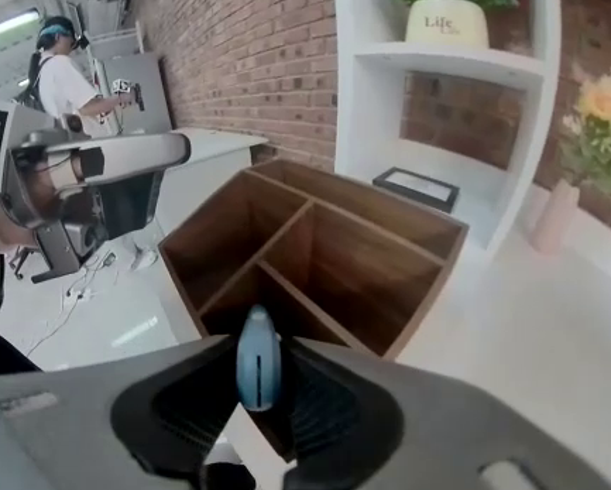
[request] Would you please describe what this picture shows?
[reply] A gripper holds a small blue object near a divided wooden organizer on a white surface, with a white shelf, a brick wall and a person in the background.
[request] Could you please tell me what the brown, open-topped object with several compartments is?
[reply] It is a wooden desk organizer divided into compartments.
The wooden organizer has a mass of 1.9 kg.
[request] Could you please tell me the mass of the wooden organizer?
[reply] 1.9 kg
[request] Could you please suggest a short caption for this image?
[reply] Gripper at work by a wooden organizer
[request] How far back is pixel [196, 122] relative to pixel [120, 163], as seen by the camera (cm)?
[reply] 125 centimetres
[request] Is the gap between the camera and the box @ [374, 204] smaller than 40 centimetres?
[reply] yes
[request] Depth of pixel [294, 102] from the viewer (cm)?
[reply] 73 centimetres
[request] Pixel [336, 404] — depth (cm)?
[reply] 7 centimetres
